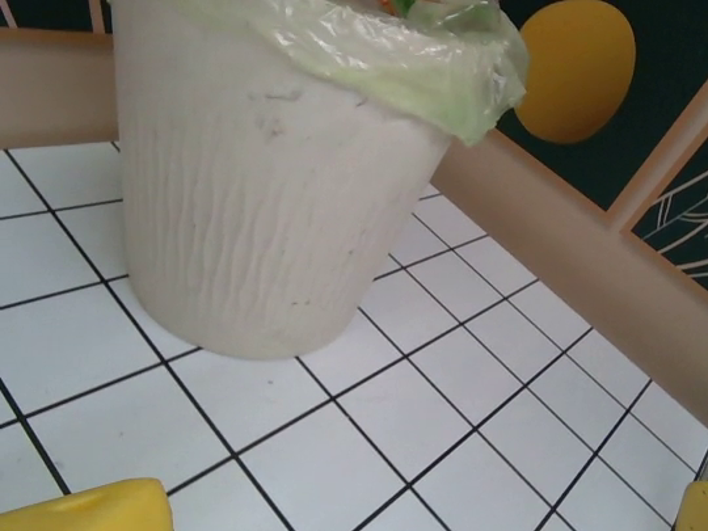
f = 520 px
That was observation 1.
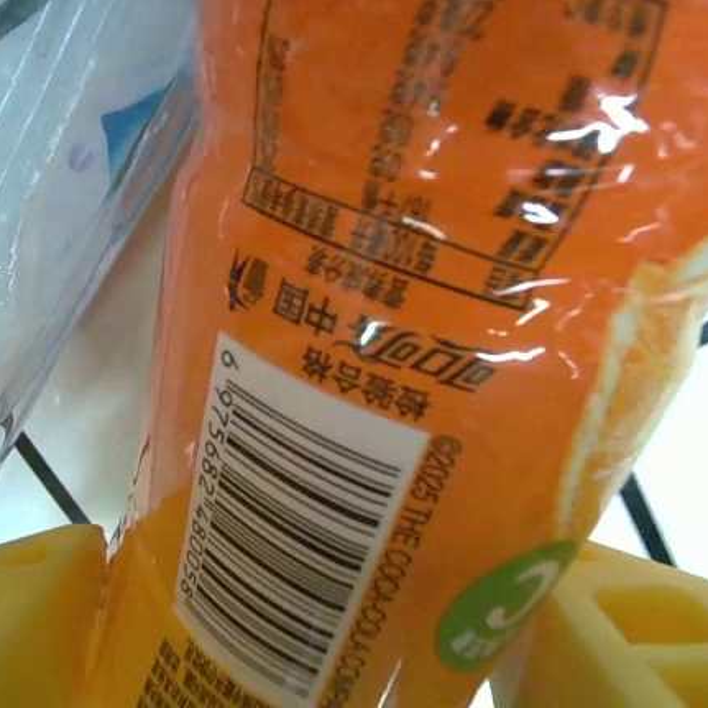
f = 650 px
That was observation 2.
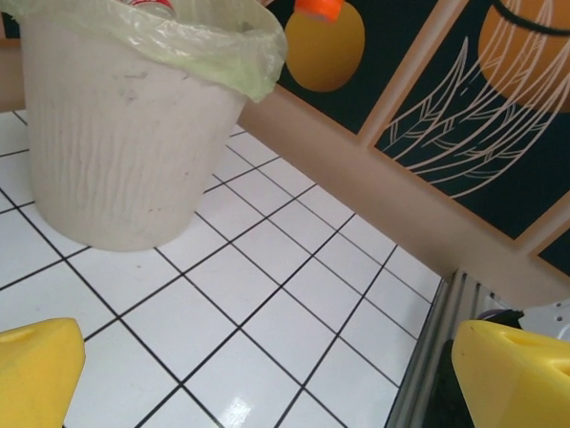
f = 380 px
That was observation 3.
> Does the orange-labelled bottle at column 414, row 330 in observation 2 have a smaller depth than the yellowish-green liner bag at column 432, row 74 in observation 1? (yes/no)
yes
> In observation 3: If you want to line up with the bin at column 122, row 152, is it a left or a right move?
left
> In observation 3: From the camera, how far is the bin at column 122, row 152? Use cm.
36.9
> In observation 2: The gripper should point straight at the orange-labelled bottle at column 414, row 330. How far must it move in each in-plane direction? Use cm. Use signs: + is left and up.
[-1.0, 4.8]
